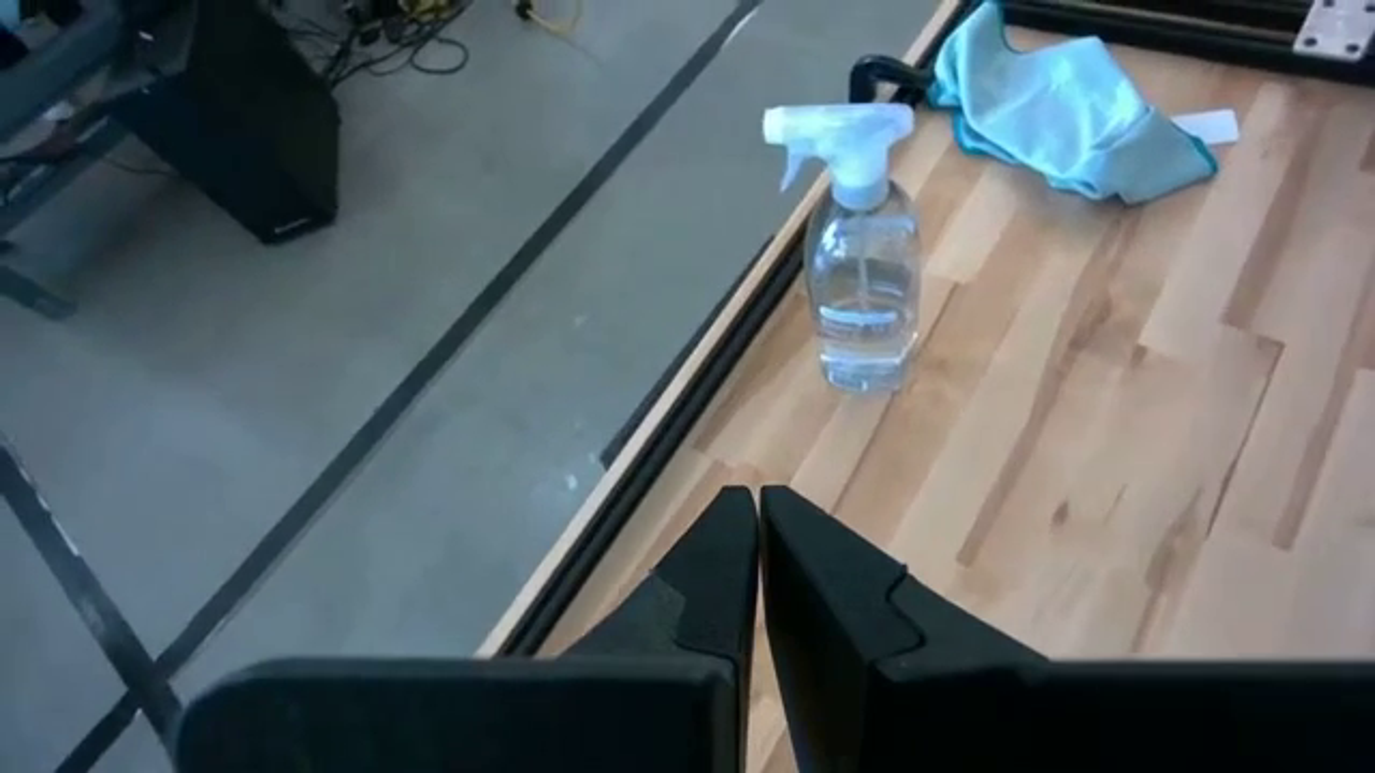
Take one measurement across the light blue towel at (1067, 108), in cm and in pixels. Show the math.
Real size ≈ 26.5 cm
Endpoints: (938, 55), (1216, 171)
Size in pixels = √((1216 − 938)² + (171 − 55)²) = 301 px
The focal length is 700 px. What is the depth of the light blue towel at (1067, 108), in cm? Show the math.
Depth = focal length × real size / size in pixels = 700 × 26.5 / 301 = 61.6 cm
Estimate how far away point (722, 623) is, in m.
0.063
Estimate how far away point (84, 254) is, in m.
2.444
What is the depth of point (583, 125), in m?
2.171
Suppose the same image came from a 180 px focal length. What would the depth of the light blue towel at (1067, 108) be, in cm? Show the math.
Depth = focal length × real size / size in pixels = 180 × 26.5 / 301 = 15.8 cm
